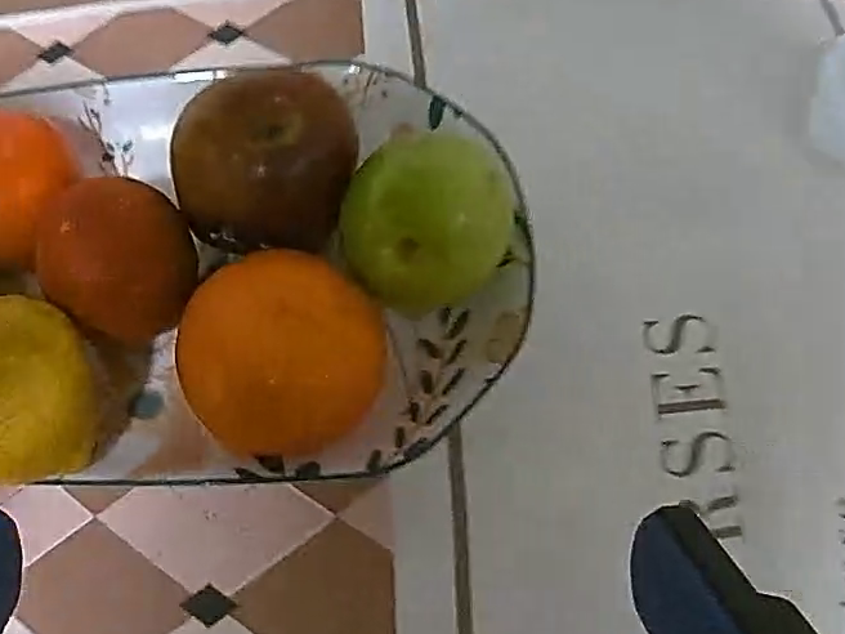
Question: After mirroring the image horizontally, which of the two has the smaller x coordinate, the large orange @ column 281, row 342 or the green apple @ column 432, row 202?
Answer: the green apple

Question: Would lifting the large orange @ column 281, row 342 straight up in the picture leave it on the left side of the image?
Answer: yes

